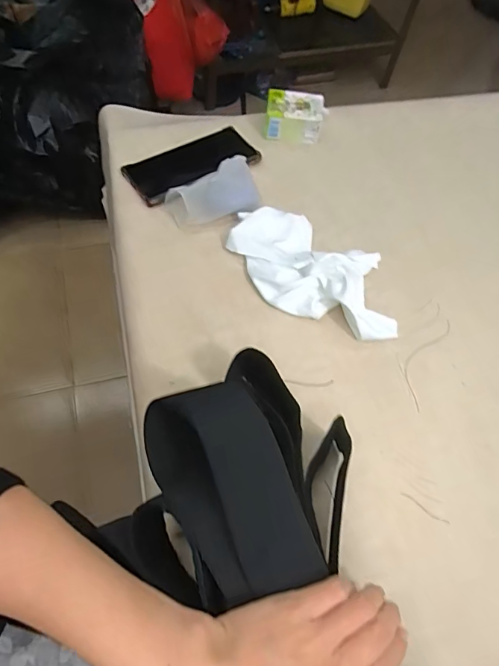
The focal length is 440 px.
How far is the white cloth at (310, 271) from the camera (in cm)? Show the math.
Edge pixels: (226, 240), (397, 328)
Real span ≈ 20.4 cm
Span in the image = √((397 − 226)² + (328 − 240)²) = 192 px
Depth = focal length × real span / span in the image = 440 × 20.4 / 192 = 46.8 cm
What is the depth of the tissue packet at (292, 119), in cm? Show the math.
Edge pixels: (265, 112), (326, 112)
Real span ≈ 8.2 cm
Span in the image = 326 − 265 = 61 px
Depth = focal length × real span / span in the image = 440 × 8.2 / 61 = 59.1 cm
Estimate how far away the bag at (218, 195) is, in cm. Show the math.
Edge pixels: (165, 207), (252, 175)
Real span ≈ 10.8 cm
Span in the image = √((252 − 165)² + (207 − 175)²) = 93 px
Depth = focal length × real span / span in the image = 440 × 10.8 / 93 = 51.1 cm
